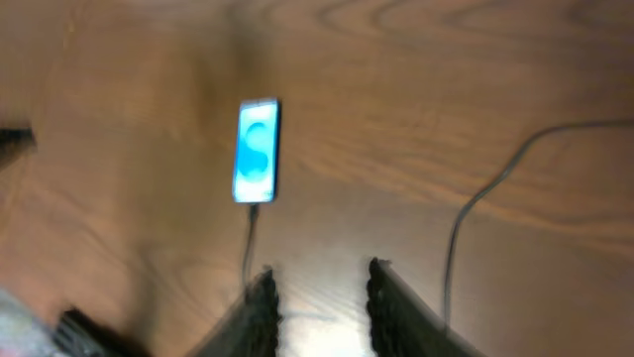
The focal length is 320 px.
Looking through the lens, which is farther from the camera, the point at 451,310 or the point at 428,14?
the point at 428,14

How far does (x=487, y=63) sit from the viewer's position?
0.400 meters

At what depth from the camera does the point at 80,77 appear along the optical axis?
75.8 centimetres

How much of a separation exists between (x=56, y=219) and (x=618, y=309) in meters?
0.951

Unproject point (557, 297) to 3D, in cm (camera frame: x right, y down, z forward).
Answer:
(25.5, 12.6, 33.4)

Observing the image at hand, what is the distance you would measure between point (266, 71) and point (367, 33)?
0.566 ft

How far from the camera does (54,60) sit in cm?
81.7

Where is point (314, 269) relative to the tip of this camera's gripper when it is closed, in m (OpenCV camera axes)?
(0.001, 0.093, 0.350)

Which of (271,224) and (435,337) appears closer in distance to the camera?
(435,337)

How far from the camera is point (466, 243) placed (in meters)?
0.377

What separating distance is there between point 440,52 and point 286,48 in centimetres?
24.0

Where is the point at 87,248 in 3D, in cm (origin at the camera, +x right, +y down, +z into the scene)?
(-45.9, 14.5, 64.6)

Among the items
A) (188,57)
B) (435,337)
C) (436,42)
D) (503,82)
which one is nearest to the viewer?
(435,337)

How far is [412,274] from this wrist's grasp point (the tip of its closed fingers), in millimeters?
334

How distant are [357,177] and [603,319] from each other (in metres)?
0.297

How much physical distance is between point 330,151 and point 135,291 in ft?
1.430

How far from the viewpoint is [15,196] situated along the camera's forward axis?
2.585ft

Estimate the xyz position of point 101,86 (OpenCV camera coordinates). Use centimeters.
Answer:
(-47.9, -20.3, 71.8)

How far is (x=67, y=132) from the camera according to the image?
0.744m

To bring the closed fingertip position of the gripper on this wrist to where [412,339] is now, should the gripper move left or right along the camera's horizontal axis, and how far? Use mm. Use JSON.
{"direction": "right", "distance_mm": 19}

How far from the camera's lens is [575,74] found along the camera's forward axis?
1.185 feet

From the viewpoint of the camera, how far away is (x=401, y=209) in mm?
412

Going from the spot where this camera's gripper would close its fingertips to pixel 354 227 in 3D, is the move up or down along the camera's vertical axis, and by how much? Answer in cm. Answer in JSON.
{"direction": "down", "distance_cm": 3.3}

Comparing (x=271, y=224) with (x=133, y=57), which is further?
(x=133, y=57)

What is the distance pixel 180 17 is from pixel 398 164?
1.764 feet

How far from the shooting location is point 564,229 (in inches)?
13.44

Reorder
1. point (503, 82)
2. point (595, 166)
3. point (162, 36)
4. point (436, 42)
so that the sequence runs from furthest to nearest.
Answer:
point (162, 36) > point (436, 42) > point (503, 82) > point (595, 166)
